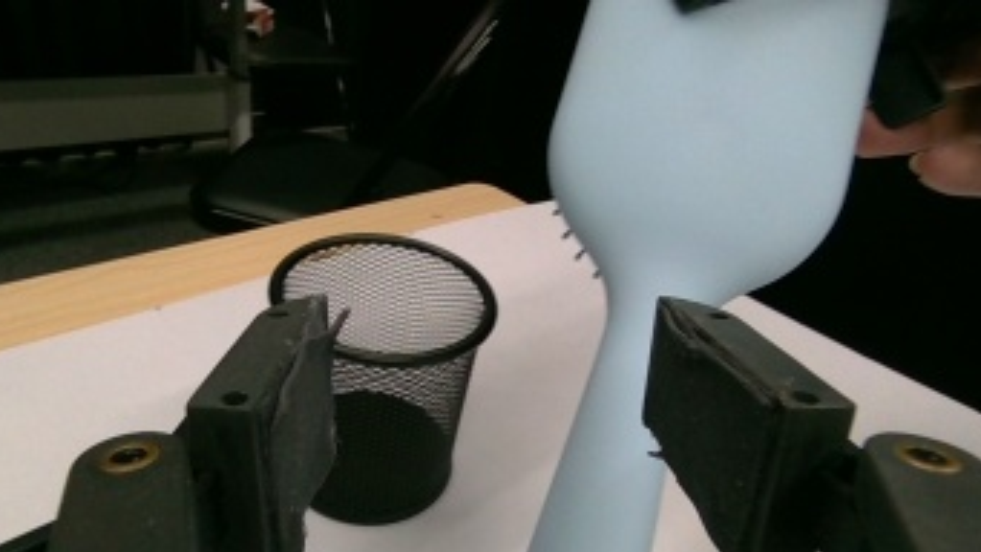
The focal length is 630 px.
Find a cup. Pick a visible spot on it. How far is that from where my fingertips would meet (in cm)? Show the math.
Where the fingertips would meet: pixel (507, 356), depth ~ 11.2 cm
Cup: pixel (412, 297), depth ~ 29.3 cm
Forward = object depth - fingertip depth = 29.3 - 11.2 = 18.1 cm
Right of the fingertips ~ -2.8 cm
Down from the fingertips ~ -2.4 cm
Total distance = sqrt(forward**2 + right**2 + down**2) = sqrt(18.1**2 + (-2.8)**2 + (-2.4)**2) = 18.5 cm
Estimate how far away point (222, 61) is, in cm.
165.7
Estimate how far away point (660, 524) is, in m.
0.304
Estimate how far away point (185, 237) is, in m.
1.663
